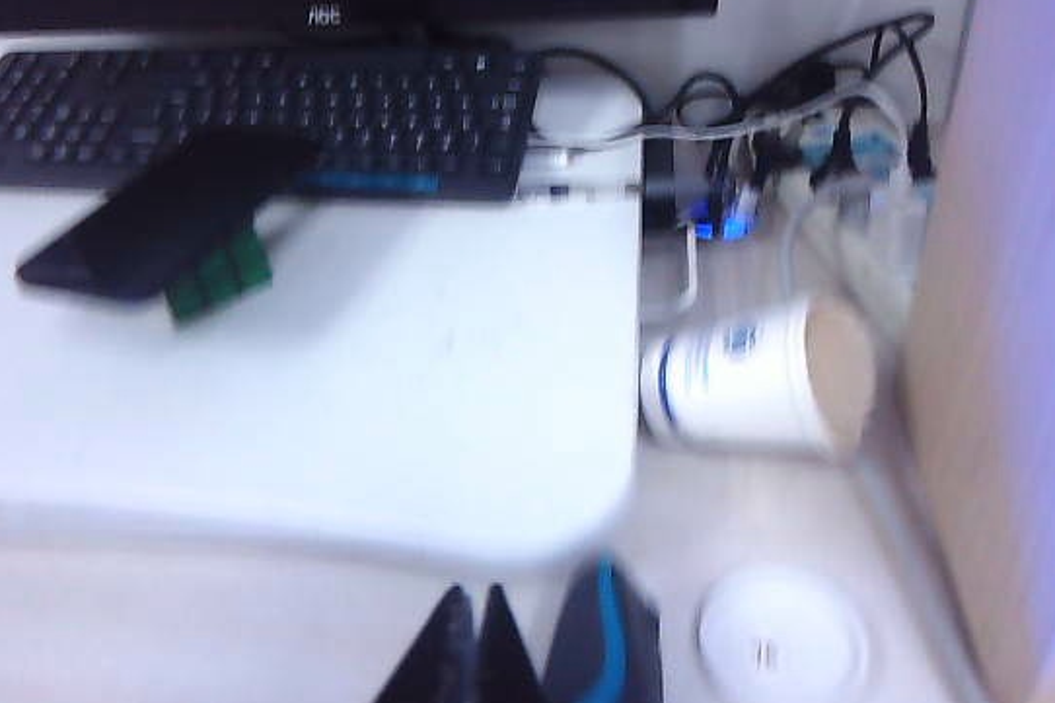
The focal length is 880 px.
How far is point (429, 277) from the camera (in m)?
0.509
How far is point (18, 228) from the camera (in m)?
0.583
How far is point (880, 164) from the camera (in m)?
0.583
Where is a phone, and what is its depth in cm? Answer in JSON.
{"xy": [166, 217], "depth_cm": 45.5}
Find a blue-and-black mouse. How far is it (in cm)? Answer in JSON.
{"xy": [602, 647], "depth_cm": 31.9}
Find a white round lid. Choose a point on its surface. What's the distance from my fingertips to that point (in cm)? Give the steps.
Where the fingertips would meet: pixel (481, 591), depth ≈ 9.6 cm
White round lid: pixel (781, 631), depth ≈ 37.6 cm
Ahead = object depth − fingertip depth = 37.6 − 9.6 = 28.0 cm
Right of the fingertips ≈ 10.1 cm
Down from the fingertips ≈ 12.6 cm
Total distance = √(ahead² + right² + down²) = √(28.0² + 10.1² + 12.6²) = 32.3 cm
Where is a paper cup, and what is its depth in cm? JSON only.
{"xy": [758, 376], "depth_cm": 40.4}
